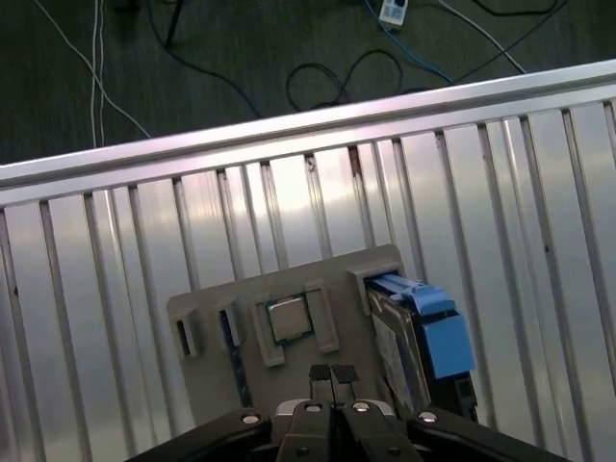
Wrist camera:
Please tell me whether the chip seen at (287,319) or the spot at (44,121) is farther from the camera.
A) the spot at (44,121)
B) the chip seen at (287,319)
A
Work out whether the spot at (130,196) or the disk seen at (409,336) is the more distant one.
A) the spot at (130,196)
B) the disk seen at (409,336)
A
Quick one: depth of the spot at (192,224)?
A) 162.5 cm
B) 355.5 cm
C) 74.3 cm
D) 34.0 cm
D
camera to the spot at (418,26) longer than camera to the spot at (347,120)?
A) No
B) Yes
B
Check whether the distance from the camera to the spot at (366,111) is below 65 cm.
A) No
B) Yes
B
Guess how far the spot at (427,415) is from the lens.
A) 18.4 cm
B) 30.3 cm
C) 11.1 cm
D) 49.9 cm
C
What distance separates the spot at (418,26) from the spot at (192,224)?
A) 118.3 cm
B) 76.0 cm
A
